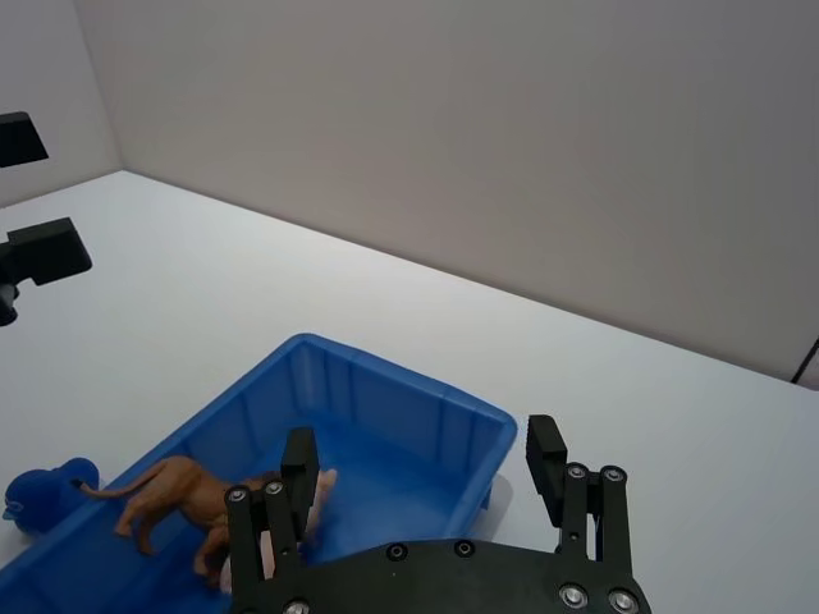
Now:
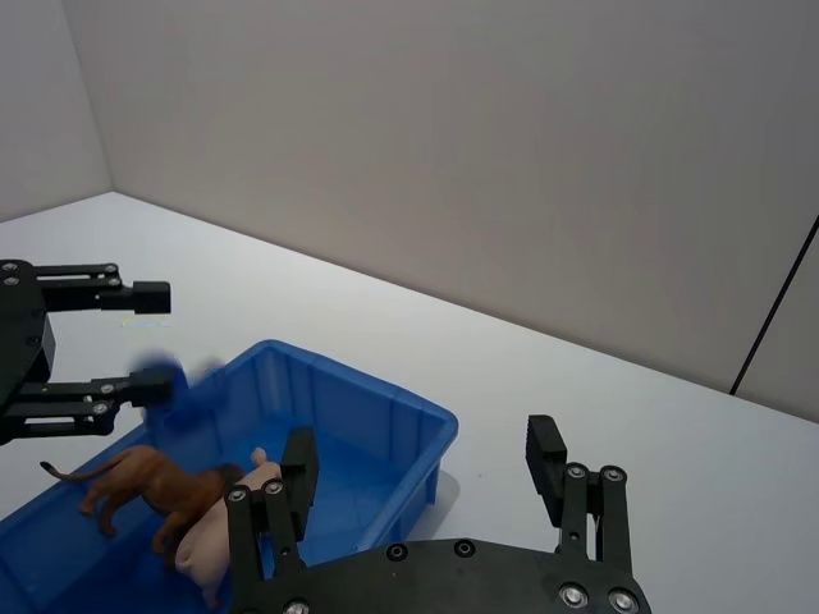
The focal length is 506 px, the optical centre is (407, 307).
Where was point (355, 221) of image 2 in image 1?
[382, 200]
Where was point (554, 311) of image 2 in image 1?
[599, 294]
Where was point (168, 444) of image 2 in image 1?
[203, 452]
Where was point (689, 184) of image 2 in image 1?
[760, 156]
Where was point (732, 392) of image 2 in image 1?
[794, 380]
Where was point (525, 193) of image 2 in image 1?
[571, 168]
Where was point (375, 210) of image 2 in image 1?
[404, 188]
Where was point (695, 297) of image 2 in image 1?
[759, 279]
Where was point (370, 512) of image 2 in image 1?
[420, 519]
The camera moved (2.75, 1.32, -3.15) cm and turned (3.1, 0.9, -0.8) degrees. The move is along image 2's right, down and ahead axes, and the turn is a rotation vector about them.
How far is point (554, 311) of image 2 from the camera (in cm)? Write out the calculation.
Same point in image 1: (599, 294)
Lens distortion: small
Corrected for the turn = (599, 294) rotated by (-3.1, -0.9, 0.8) degrees = (590, 324)
Parallax in x = 590 - 554 = 36 px
Pixels from centre = 590 - 407 = 183 px
Depth = (focal length * move right - pixels from centre * move ahead) / parallax = (506 * 2.75 - 183 * (-3.15)) / 36 = (1391.5 - (-576.45)) / 36 = 1967.95 / 36 = 54.7 cm
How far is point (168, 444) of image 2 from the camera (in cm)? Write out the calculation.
Same point in image 1: (203, 452)
Lens distortion: small
Corrected for the turn = (203, 452) rotated by (-3.1, -0.9, 0.8) degrees = (188, 480)
Parallax in y = 480 - 444 = 36 px
Pixels from centre = 480 - 307 = 173 px
Depth = (focal length * move down - pixels from centre * move ahead) / parallax = (506 * 1.32 - 173 * (-3.15)) / 36 = (667.92 - (-544.95)) / 36 = 1212.87 / 36 = 33.7 cm
